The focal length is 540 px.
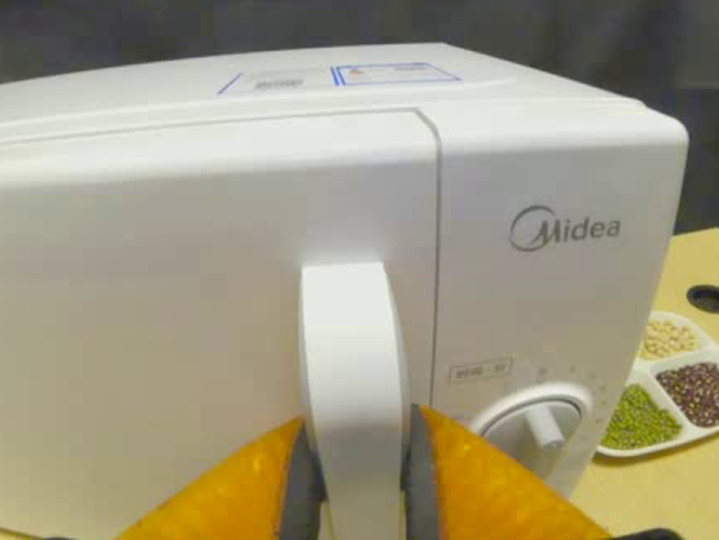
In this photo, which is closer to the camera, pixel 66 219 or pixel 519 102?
pixel 66 219

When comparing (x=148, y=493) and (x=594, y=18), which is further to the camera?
(x=594, y=18)

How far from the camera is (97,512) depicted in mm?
191

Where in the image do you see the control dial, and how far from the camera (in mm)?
(532,420), 167 mm

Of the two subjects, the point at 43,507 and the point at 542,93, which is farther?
the point at 43,507

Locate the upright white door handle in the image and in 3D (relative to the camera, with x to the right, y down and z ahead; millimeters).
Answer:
(352, 381), at (-1, 29, 117)

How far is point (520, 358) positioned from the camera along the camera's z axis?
0.16 m

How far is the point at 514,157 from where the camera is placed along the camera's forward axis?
121mm

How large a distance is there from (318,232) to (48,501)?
0.650 ft

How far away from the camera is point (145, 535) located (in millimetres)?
89

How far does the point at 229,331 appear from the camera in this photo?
14.3 cm

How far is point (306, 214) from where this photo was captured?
12.6 cm

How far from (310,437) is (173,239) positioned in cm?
6.6

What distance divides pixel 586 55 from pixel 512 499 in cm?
61.9

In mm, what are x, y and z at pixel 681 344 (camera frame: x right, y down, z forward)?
(274, 83, 389)

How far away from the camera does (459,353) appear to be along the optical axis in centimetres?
15.3

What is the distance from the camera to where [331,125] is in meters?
0.13

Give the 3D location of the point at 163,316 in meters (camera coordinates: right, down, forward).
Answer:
(-0.054, 0.016, 0.138)
